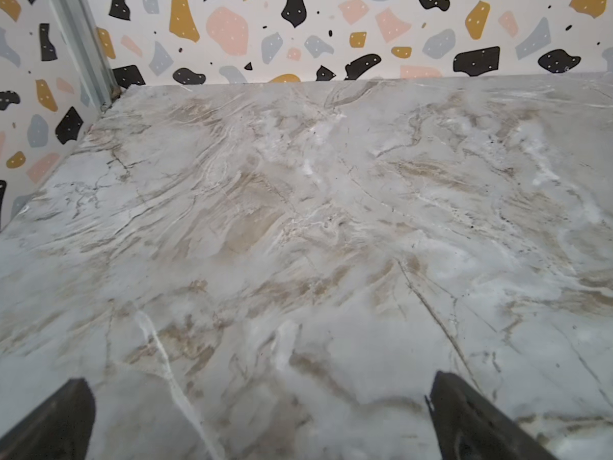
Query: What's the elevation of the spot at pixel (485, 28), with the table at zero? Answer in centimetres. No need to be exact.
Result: 4 cm
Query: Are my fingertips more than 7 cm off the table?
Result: yes
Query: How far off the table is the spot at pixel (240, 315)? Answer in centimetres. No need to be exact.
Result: 0 cm
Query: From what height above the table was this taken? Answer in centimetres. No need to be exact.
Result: 19 cm
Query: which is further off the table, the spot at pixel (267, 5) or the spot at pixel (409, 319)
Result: the spot at pixel (267, 5)
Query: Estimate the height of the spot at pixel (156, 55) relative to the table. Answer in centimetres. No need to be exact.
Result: 3 cm
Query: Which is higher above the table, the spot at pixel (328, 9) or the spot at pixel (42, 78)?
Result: the spot at pixel (328, 9)
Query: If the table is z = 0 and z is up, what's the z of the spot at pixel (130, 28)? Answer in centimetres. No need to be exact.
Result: 7 cm
